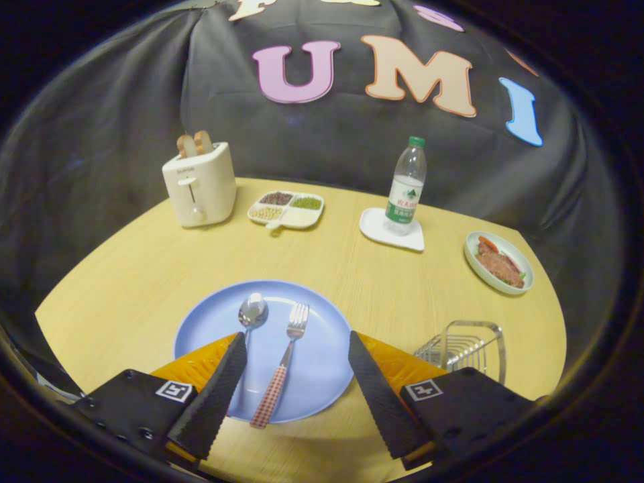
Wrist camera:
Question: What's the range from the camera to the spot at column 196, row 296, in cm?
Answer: 29.4 centimetres

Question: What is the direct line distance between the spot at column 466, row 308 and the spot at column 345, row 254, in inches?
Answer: 9.8 inches

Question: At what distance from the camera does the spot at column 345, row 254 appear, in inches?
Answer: 15.8 inches

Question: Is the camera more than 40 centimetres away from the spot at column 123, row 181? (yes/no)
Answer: yes

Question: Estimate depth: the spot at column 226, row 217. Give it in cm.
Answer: 47.0 centimetres

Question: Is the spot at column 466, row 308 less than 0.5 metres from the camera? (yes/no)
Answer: yes

